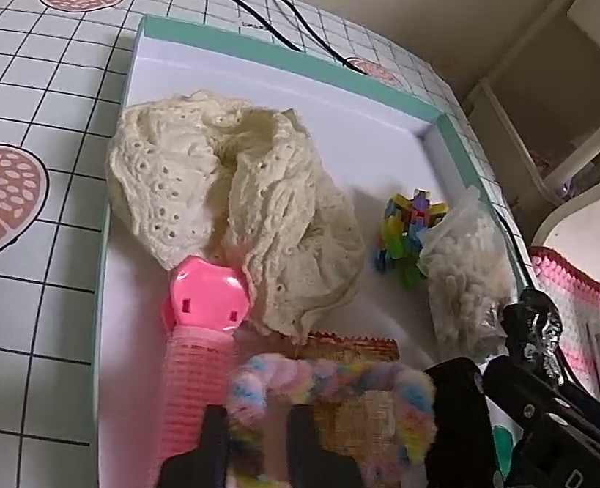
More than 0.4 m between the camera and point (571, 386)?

No

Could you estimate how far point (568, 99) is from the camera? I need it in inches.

Roughly 22.0 in from the viewpoint.

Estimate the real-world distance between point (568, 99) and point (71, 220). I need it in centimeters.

Best guess: 66.5 cm.

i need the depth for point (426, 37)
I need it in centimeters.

Looks like 50.6 cm.

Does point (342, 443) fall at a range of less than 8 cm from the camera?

No

